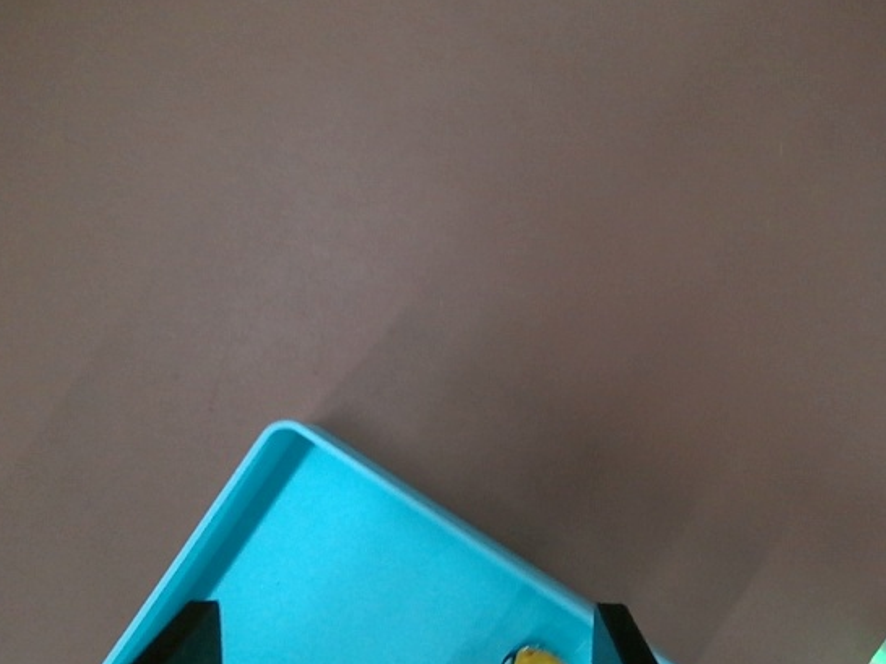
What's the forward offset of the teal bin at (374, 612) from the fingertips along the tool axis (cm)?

Along the gripper's pointing direction, the teal bin at (374, 612) lies ahead of the fingertips by 26.5 centimetres.

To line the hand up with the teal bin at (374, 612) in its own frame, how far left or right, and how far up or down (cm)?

To center the teal bin at (374, 612) on the tool axis, the gripper moves 4.3 centimetres to the left and 12.6 centimetres down.

